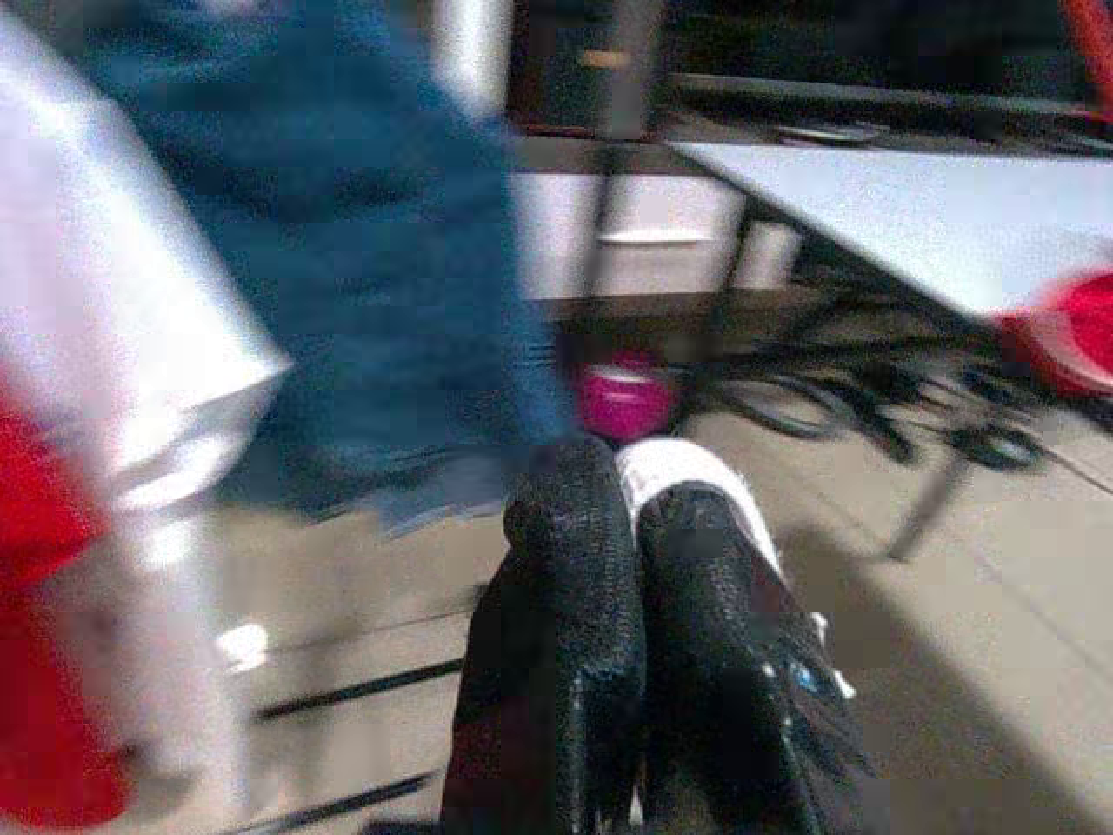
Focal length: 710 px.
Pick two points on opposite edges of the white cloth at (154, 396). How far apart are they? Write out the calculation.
True span ≈ 14.4 cm
Opposite edges: (23, 396), (270, 396)
Span in the image = 270 - 23 = 247 px
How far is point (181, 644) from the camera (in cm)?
47.4
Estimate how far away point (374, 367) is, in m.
0.469
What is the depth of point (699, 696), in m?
0.060
